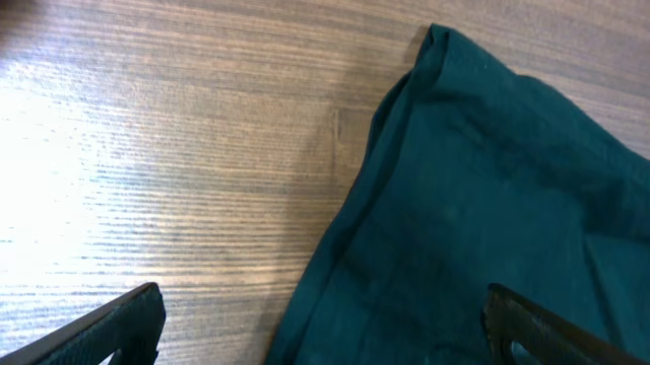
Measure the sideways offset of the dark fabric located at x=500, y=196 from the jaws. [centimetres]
11.4 cm right

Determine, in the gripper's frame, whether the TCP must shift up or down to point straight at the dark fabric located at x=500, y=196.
down

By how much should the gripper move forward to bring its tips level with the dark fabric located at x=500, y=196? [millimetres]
roughly 118 mm

